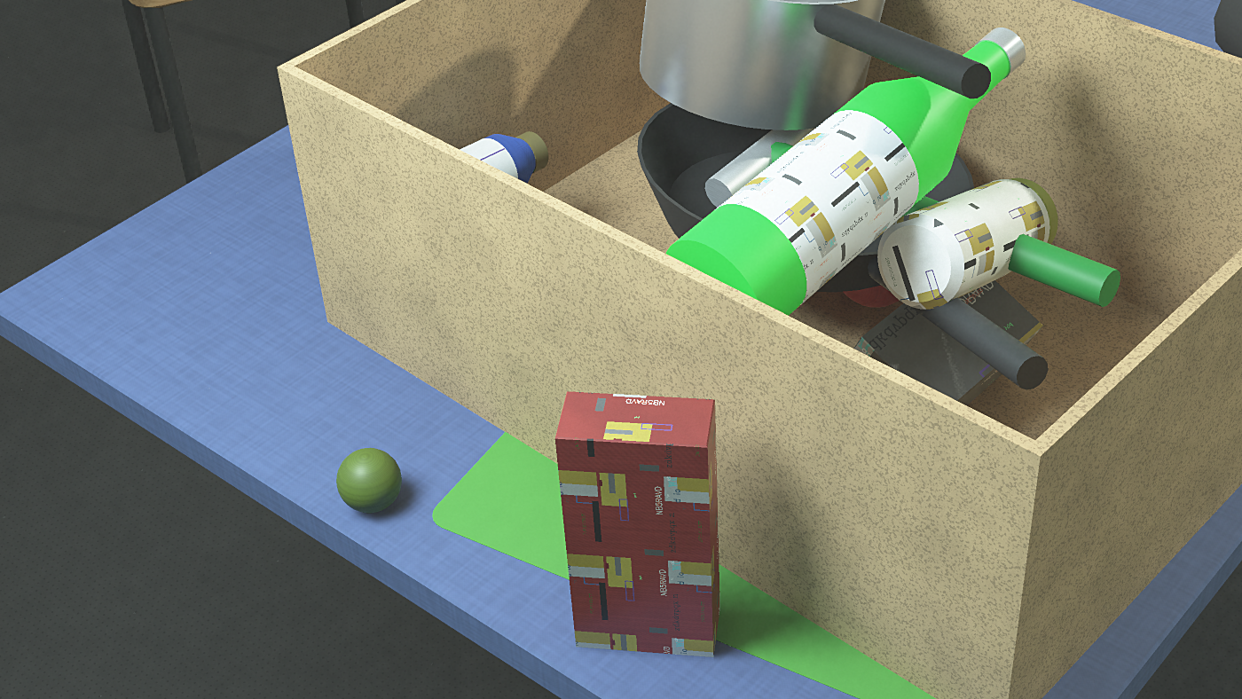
Tell me if the ball is wider than 7 centimetres.
=> No
teleop here, will the box seen at 640,521 fit between the pads at 5.7 centimetres open?
=> No
4.1 centimetres: is the jar wider than that?
=> Yes
From where this photo was taken, how far away is the box seen at 640,521?
=> 101.0 centimetres
